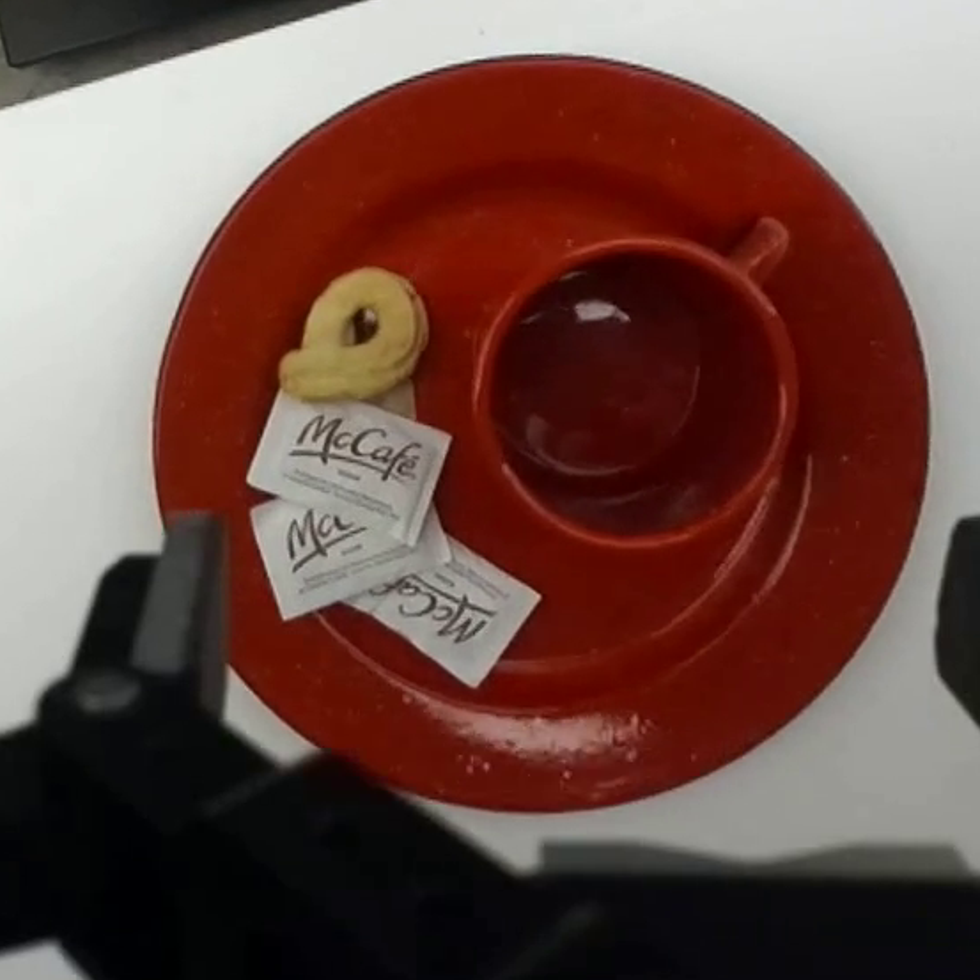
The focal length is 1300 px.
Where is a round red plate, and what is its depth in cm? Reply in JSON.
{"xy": [225, 371], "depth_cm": 45.8}
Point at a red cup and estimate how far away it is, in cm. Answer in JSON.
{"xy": [637, 388], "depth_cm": 45.4}
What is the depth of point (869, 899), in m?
0.10
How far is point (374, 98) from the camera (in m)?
0.44
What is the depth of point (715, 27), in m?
0.45
